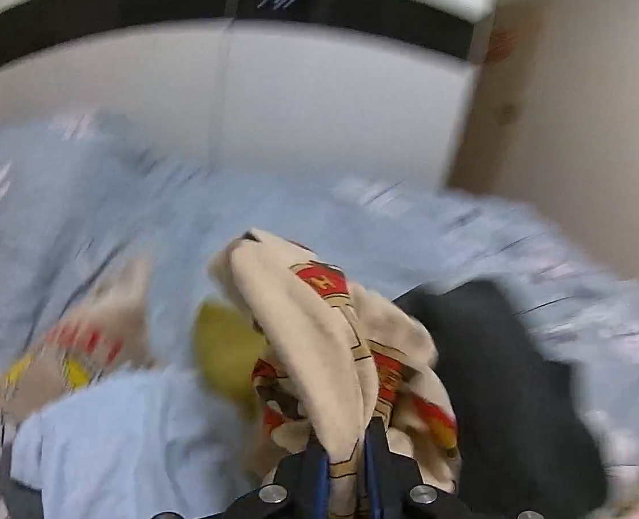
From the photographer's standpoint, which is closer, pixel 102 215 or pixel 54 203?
pixel 54 203

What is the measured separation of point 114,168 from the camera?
60.8 centimetres

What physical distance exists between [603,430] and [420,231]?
0.553 metres

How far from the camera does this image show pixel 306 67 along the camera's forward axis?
3.894 ft

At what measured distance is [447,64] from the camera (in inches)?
50.67

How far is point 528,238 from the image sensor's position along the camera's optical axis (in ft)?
2.620

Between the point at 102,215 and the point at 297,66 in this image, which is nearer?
the point at 102,215

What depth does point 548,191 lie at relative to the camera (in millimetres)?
2090

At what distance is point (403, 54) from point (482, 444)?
1430 mm

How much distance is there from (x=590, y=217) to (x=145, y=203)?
2320 mm

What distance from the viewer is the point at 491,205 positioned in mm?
920

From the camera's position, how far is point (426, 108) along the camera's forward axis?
1.383 m

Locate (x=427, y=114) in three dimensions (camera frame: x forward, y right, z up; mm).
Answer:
(1399, 452, 653)

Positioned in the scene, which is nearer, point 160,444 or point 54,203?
point 160,444

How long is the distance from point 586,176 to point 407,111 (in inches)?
55.02

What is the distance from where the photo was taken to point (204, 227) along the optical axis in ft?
2.092

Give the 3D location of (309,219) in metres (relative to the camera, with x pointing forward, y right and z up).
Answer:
(0.725, -0.021, 0.083)
